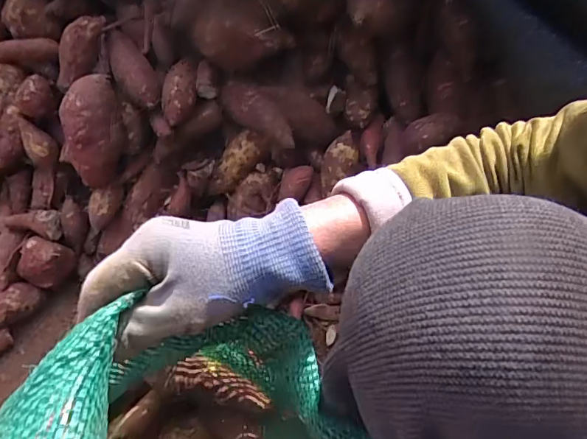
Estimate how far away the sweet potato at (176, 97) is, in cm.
57.7
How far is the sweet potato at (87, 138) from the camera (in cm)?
55.2
